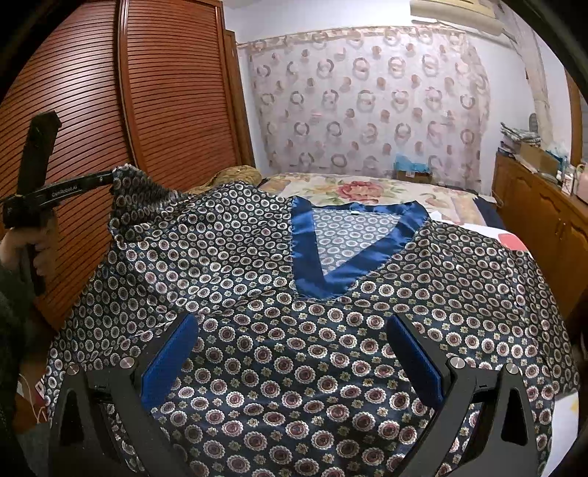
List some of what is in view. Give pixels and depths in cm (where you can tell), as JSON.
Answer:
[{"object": "bed", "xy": [367, 191], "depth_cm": 118.8}, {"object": "brown louvred wooden wardrobe", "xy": [165, 91], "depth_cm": 72.9}, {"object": "long wooden cabinet", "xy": [543, 219]}]

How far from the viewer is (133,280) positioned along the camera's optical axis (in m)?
0.247

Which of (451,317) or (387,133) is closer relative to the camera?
(451,317)

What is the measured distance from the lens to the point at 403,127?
1.576 metres

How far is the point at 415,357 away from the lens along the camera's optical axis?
0.258 feet

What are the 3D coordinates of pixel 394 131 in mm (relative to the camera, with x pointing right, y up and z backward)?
(868, 1019, -1634)

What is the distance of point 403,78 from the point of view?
4.327 feet

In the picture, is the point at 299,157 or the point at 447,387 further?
the point at 299,157

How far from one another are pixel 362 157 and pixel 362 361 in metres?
2.027

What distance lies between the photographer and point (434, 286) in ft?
0.742

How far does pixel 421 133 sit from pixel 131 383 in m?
2.138

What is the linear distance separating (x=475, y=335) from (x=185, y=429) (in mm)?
272

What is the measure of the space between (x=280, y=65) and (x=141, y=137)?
163.6 centimetres

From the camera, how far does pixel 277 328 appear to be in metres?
0.211

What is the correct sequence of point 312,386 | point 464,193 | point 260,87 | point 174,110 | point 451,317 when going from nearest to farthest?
point 312,386, point 451,317, point 174,110, point 464,193, point 260,87

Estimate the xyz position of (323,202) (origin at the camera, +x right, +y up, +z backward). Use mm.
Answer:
(149, 235, -1121)

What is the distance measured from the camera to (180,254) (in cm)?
29.8

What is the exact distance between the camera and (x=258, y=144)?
215.6 cm
